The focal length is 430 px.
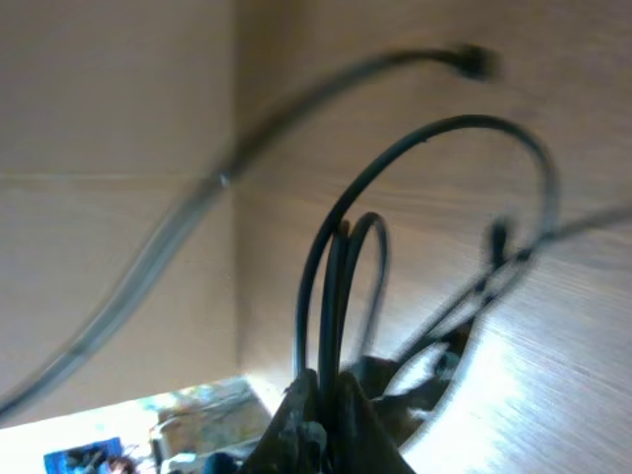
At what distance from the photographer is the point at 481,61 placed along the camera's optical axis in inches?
11.23

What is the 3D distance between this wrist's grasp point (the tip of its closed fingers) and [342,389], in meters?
0.015

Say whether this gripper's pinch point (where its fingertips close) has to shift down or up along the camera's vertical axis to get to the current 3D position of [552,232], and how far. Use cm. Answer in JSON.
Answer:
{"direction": "up", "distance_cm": 3.7}

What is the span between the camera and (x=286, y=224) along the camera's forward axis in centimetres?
59.8

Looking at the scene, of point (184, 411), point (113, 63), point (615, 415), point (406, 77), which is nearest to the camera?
point (615, 415)

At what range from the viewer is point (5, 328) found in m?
0.686

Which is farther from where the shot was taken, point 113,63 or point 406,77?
point 113,63

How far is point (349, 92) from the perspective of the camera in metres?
0.434

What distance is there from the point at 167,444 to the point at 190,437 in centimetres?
11.6

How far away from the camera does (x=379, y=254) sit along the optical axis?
406 millimetres

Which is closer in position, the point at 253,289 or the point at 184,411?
the point at 253,289

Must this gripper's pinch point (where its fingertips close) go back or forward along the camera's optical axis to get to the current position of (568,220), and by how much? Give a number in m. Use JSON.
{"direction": "forward", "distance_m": 0.144}

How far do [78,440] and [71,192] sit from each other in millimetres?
1981

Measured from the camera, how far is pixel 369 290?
427mm

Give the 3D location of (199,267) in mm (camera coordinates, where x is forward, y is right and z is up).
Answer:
(813, -218, -58)

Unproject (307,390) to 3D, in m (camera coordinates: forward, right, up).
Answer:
(0.080, -0.002, -0.029)

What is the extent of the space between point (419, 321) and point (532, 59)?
21.5 centimetres

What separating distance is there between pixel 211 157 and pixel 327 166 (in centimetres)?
36.3

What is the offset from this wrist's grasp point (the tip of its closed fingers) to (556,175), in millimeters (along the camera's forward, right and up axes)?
(149, 137, 71)

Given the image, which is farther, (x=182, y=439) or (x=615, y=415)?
(x=182, y=439)

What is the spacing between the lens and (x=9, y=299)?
2.237ft

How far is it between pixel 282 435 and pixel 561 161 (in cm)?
24.1

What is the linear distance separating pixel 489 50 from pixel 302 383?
0.903 ft

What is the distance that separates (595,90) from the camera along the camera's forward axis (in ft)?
0.724

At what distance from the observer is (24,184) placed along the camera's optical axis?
662mm

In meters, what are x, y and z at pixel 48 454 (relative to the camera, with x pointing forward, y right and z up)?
(2.099, -1.293, -1.054)

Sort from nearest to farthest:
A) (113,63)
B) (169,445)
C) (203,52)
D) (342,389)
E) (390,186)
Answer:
1. (342,389)
2. (390,186)
3. (113,63)
4. (203,52)
5. (169,445)
